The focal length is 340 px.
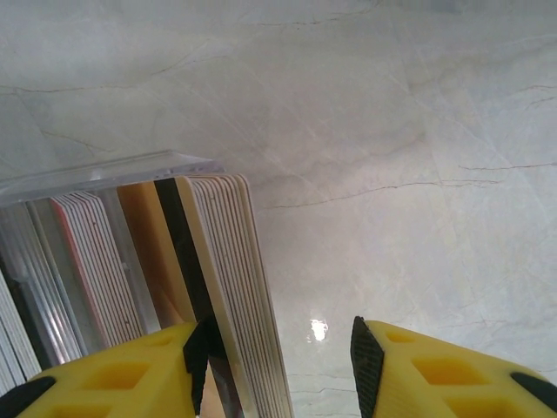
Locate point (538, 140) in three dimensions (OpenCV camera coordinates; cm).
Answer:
(12.6, -3.3, 16.2)

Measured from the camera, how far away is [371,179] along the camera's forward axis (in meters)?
0.157

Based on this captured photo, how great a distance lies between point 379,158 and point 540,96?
81mm

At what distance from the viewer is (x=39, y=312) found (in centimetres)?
10.6

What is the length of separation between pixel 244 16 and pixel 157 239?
0.309 ft

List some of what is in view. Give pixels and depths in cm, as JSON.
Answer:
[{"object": "counter", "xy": [392, 131], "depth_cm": 15.3}]

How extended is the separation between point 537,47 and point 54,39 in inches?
7.97

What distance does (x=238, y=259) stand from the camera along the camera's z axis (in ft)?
0.286

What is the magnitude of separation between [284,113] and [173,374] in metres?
0.110

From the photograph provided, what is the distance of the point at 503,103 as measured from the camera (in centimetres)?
15.5

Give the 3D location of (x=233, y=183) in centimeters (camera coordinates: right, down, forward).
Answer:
(-1.0, -0.7, 8.4)

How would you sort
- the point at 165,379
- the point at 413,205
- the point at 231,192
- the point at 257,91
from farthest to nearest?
1. the point at 413,205
2. the point at 257,91
3. the point at 231,192
4. the point at 165,379

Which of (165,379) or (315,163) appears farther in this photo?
(315,163)

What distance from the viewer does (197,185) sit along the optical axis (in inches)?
3.21

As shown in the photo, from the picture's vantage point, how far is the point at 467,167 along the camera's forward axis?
161 millimetres

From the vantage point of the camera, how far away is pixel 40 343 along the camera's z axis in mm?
108

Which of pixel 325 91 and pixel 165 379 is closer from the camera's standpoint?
pixel 165 379

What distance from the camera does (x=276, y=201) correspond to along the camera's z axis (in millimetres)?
155
